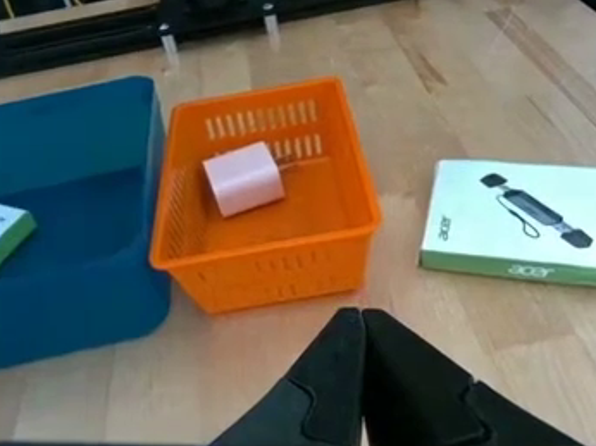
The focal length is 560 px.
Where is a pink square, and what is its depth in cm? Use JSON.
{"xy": [245, 179], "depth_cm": 35.1}
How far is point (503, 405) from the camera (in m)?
0.067
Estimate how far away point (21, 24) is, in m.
0.657
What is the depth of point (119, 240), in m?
0.368
